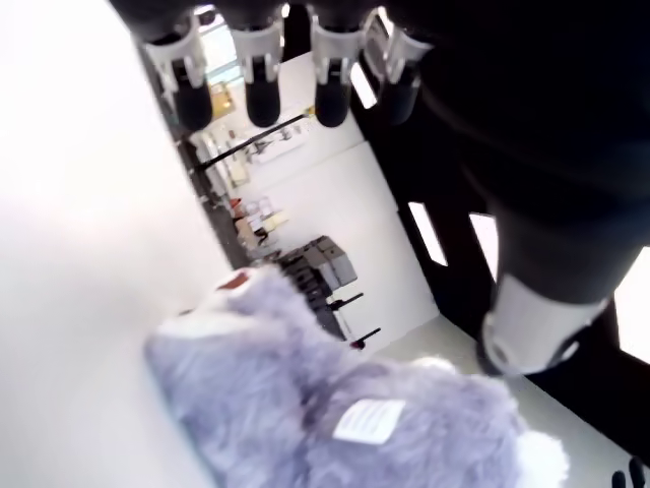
(1) Check whether the camera can see a doll. Reply YES or NO.
Solution: YES.
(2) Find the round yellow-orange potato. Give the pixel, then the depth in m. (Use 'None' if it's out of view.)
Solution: None
